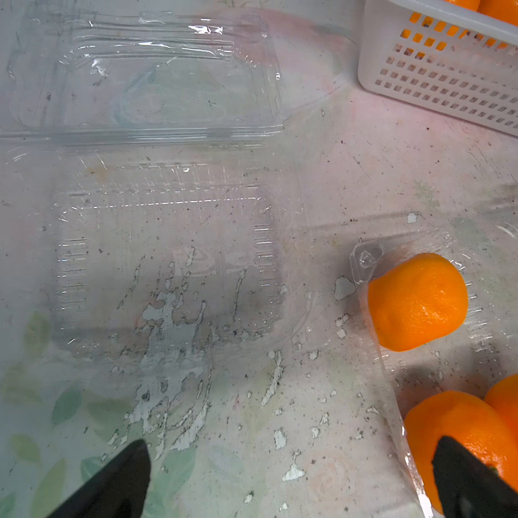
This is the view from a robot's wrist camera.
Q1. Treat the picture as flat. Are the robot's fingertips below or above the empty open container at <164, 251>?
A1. In the picture, the robot's fingertips are below the empty open container at <164, 251>.

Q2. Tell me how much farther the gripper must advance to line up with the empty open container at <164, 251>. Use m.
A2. 0.161m or so.

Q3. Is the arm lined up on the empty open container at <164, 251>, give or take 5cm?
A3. No

